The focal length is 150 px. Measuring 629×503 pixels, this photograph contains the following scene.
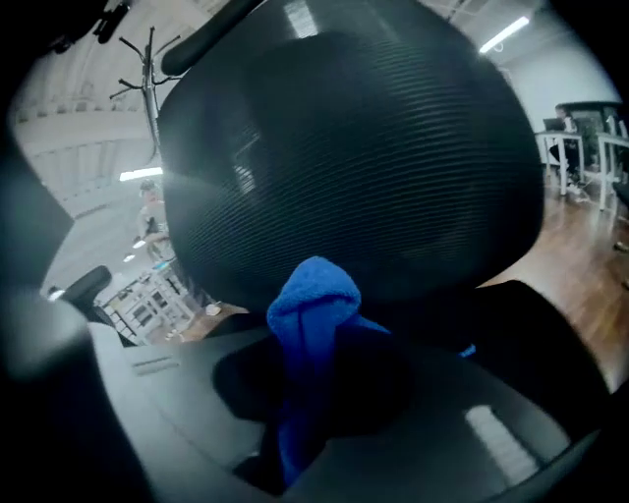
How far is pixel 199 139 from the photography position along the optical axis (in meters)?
0.105

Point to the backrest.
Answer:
[343,146]

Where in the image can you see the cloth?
(312,299)
